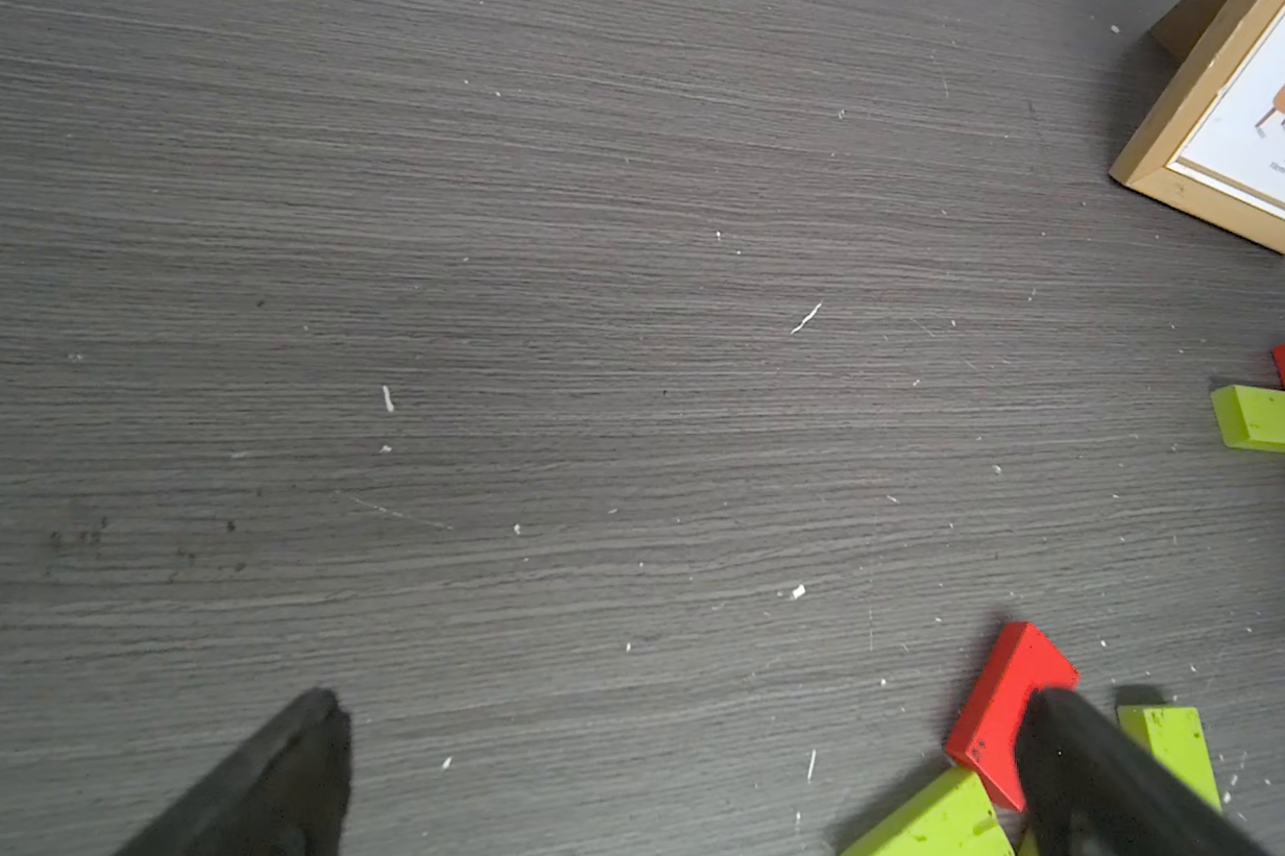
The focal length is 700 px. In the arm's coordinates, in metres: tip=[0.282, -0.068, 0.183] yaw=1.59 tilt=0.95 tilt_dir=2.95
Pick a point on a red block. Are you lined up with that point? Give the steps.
Red block: at (1025, 664)
Where the gripper would land if lowered straight down: (535, 713)
Gap right in the image ~ 0.194 m
Gap up in the image ~ 0.015 m
Image right, in the arm's axes = (cos(yaw), sin(yaw)) = (cos(1.59), sin(1.59)) = (-0.019, 1.000)
Image up, in the arm's axes = (-sin(yaw), cos(yaw)) = (-1.000, -0.019)
Move = gap right * image right + gap up * image up = 0.194 * (-0.019, 1.000) + 0.015 * (-1.000, -0.019) = (-0.019, 0.194) m
Target = tip + move = (0.282, -0.068) + (-0.019, 0.194) = (0.263, 0.126) m
Length of the move = sqrt((-0.019)**2 + 0.194**2) = 0.195 m
Lined up (within 0.02 m)? 0.195 >= 0.02, so no
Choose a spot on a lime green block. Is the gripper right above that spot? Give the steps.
Lime green block: at (1165, 730)
Where the gripper would land if lowered straight down: (535, 713)
Gap right in the image ~ 0.258 m
Gap up in the image ~ -0.008 m
Image right, in the arm's axes = (cos(yaw), sin(yaw)) = (cos(1.59), sin(1.59)) = (-0.019, 1.000)
Image up, in the arm's axes = (-sin(yaw), cos(yaw)) = (-1.000, -0.019)
Move = gap right * image right + gap up * image up = 0.258 * (-0.019, 1.000) + (-0.008) * (-1.000, -0.019) = (0.003, 0.258) m
Target = tip + move = (0.282, -0.068) + (0.003, 0.258) = (0.285, 0.190) m
Length of the move = sqrt(0.003**2 + 0.258**2) = 0.258 m
Lined up (within 0.02 m)? 0.258 >= 0.02, so no
